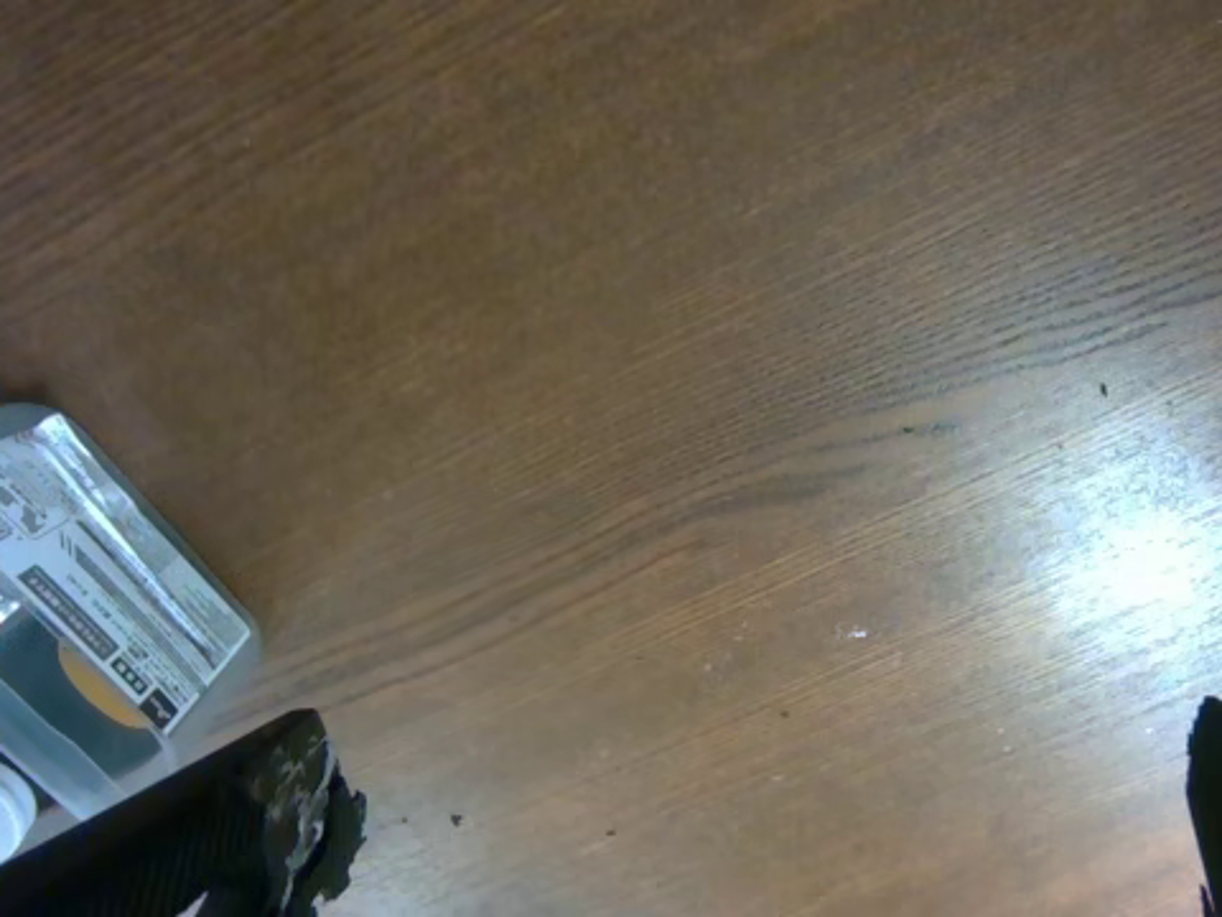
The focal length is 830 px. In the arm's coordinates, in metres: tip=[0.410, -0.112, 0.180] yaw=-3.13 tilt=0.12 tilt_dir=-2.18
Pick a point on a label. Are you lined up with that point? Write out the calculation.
Label: at (29, 495)
Spot straight below the gripper: (694, 375)
Error right in the picture ≈ -0.187 m
Error up in the picture ≈ -0.021 m
Picture right, in the arm's axes = (cos(yaw), sin(yaw)) = (cos(-3.13), sin(-3.13)) = (-1.000, -0.012)
Picture up, in the arm's axes = (-sin(yaw), cos(yaw)) = (0.012, -1.000)
Move = error right × picture right + error up × picture up = -0.187 × (-1.000, -0.012) + (-0.021) × (0.012, -1.000) = (0.187, 0.023) m
Goal = tip + move = (0.410, -0.112) + (0.187, 0.023) = (0.597, -0.089) m
Length of the move = √(0.187² + 0.023²) = 0.188 m
Lined up (within 0.02 m)? 0.188 ≥ 0.02, so no
